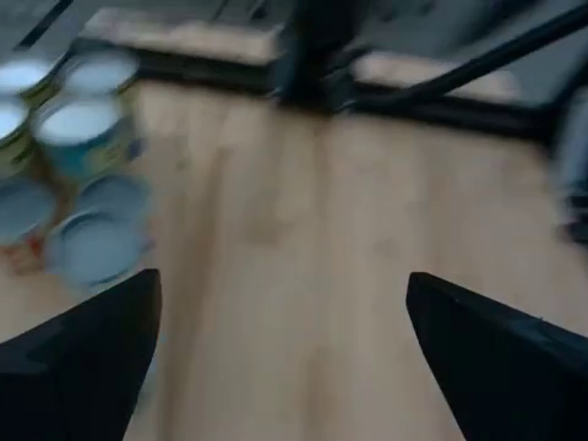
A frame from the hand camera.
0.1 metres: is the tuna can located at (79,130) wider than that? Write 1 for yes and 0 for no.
0

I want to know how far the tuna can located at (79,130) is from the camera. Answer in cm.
roughly 31.2 centimetres

